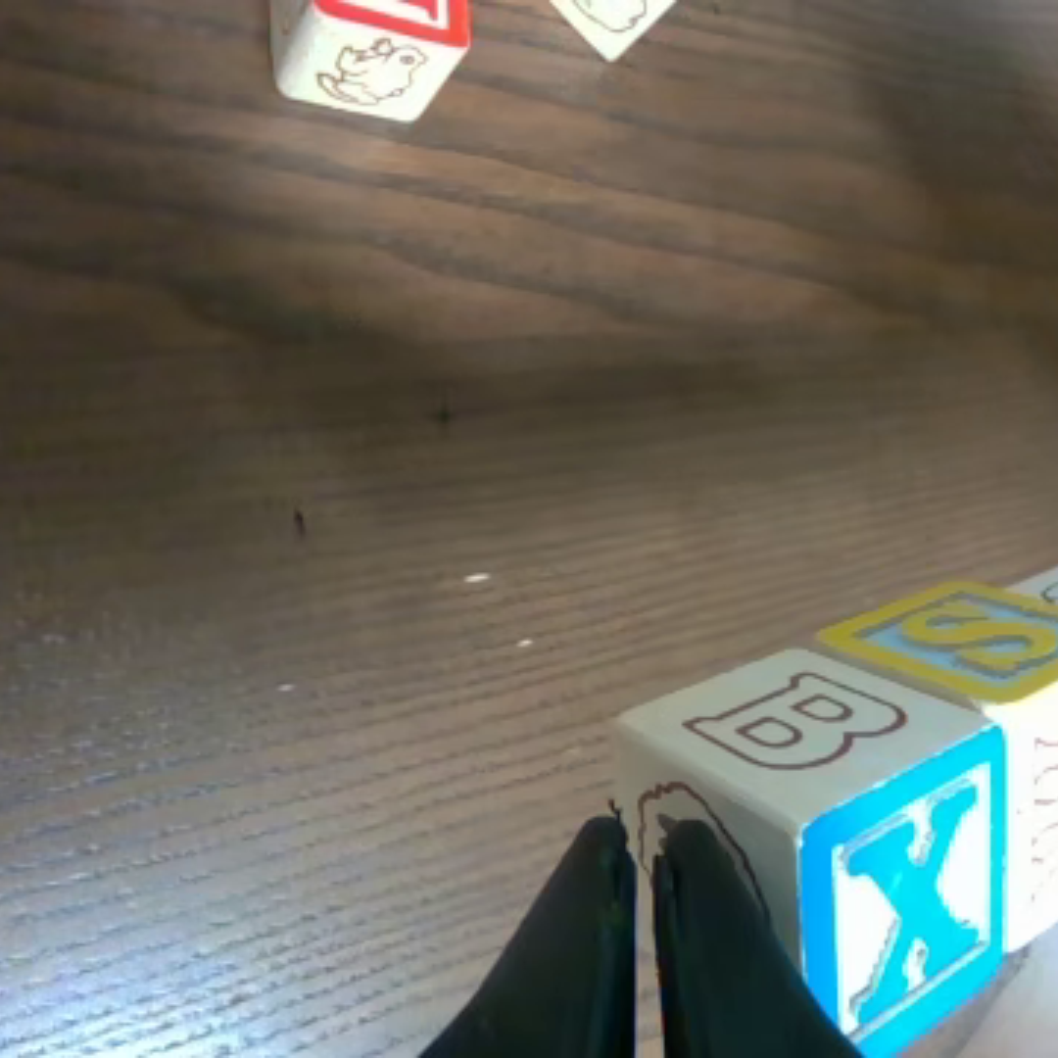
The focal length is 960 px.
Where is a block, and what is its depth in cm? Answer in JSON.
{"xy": [836, 768], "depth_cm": 9.0}
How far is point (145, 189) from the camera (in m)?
0.176
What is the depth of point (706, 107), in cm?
25.6
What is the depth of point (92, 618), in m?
0.164
